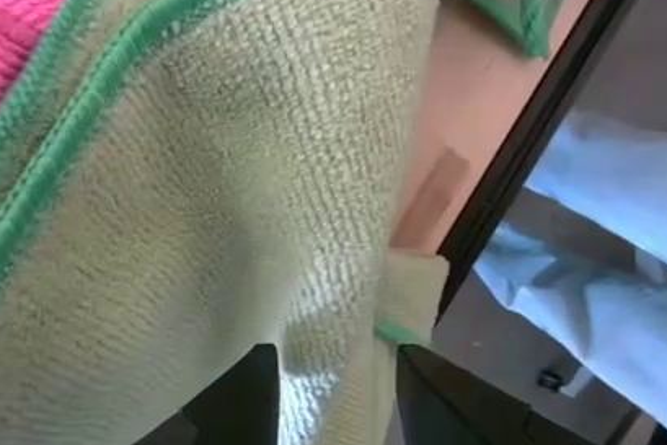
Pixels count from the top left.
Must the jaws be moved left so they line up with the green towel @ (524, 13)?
no
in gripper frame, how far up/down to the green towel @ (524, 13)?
up: 79 mm
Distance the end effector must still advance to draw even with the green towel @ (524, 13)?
107 mm
